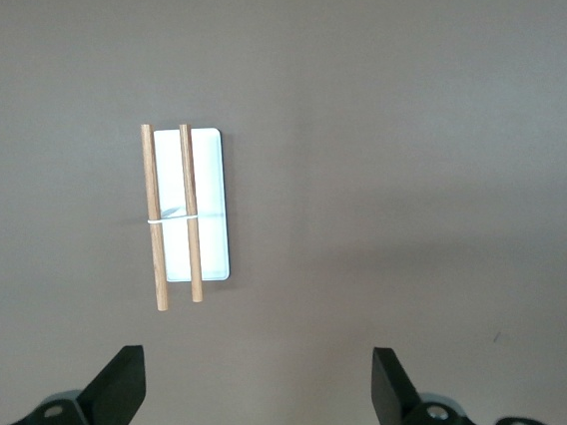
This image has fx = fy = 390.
Does the end effector need a leftward or rightward shift to align with the rack at (188,211)?
left
How far forward, along the gripper's axis, is the rack at (188,211) from the tips of the jaws? (in cm) Digits only.
36.3
As seen by the hand camera, should the hand move up or down to line up on the rack at (188,211)?
up
